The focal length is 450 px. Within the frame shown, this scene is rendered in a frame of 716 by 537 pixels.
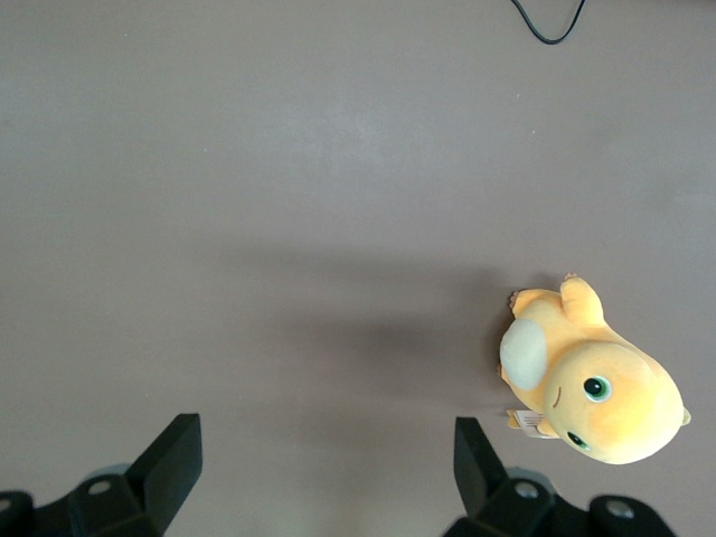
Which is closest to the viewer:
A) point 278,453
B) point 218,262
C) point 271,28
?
point 271,28

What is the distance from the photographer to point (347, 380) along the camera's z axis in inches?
24.05

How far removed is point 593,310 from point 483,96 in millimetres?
278

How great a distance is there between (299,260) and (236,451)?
29.0 cm

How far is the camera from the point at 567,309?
1.609 ft

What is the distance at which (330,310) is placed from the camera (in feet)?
1.934

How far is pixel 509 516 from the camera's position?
0.308ft

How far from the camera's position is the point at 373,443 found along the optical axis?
630 mm

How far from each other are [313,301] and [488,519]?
502 mm

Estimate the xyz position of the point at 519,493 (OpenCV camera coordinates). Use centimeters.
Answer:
(3.4, 5.0, 9.8)

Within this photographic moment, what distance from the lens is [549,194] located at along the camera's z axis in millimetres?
558

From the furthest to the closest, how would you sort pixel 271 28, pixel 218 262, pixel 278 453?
pixel 278 453 → pixel 218 262 → pixel 271 28

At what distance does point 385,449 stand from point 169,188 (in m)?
0.456

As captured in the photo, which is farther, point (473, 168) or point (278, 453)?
point (278, 453)

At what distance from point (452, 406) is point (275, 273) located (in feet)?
1.031

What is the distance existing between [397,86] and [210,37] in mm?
226

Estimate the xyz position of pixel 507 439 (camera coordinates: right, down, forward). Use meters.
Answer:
(0.208, 0.254, 0.650)

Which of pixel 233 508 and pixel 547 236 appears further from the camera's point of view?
pixel 233 508

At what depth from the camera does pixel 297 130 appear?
54.1cm

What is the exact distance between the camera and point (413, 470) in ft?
2.091

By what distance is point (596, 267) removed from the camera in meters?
0.576

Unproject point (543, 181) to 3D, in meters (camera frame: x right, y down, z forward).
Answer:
(0.222, -0.104, 0.555)

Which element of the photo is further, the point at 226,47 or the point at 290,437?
the point at 290,437
